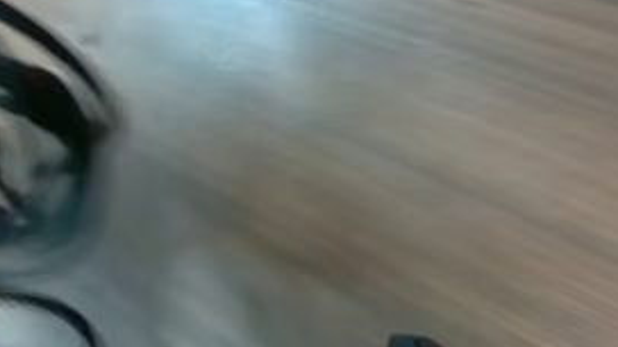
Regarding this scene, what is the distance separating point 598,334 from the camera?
323 millimetres

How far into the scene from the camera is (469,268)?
0.345 m

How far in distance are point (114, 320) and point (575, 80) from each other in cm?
26.8

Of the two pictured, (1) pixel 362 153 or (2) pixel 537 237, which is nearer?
(2) pixel 537 237

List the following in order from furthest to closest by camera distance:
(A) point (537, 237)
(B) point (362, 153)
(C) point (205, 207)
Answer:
(C) point (205, 207) > (B) point (362, 153) > (A) point (537, 237)

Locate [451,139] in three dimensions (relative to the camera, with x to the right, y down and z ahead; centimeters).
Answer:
(6.4, -1.7, 35.5)

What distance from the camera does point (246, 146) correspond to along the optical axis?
396mm

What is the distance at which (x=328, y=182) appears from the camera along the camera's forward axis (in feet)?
1.231

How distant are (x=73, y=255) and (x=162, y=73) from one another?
0.122m

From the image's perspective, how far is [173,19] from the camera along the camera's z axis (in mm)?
427

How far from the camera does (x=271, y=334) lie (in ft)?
1.237

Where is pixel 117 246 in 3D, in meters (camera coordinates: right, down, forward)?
(-0.111, 0.042, 0.421)

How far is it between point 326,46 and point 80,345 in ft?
0.724

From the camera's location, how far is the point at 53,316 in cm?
43.3

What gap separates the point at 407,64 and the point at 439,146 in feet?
0.142

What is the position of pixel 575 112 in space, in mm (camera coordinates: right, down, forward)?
(112, -27, 336)

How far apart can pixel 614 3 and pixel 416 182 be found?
115 millimetres

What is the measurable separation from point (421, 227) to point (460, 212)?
19 millimetres

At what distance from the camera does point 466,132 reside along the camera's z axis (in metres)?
0.353

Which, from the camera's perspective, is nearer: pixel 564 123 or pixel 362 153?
pixel 564 123

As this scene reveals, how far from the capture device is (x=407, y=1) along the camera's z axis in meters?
0.371

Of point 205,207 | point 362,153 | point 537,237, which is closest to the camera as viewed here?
point 537,237
